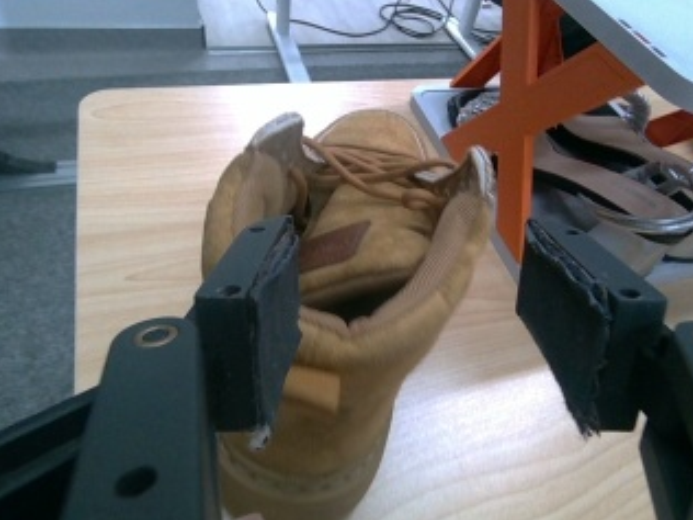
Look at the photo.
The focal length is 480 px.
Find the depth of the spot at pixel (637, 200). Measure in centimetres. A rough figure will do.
The spot at pixel (637, 200) sits about 32 centimetres away.

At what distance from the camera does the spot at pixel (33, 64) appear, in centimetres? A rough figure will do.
About 142 centimetres.

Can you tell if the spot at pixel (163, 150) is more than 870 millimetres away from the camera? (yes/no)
No.

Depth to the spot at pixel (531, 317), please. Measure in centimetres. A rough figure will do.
The spot at pixel (531, 317) sits about 10 centimetres away.

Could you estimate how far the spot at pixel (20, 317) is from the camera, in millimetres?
It's roughly 950 millimetres from the lens.

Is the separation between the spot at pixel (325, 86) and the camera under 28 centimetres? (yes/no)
No.

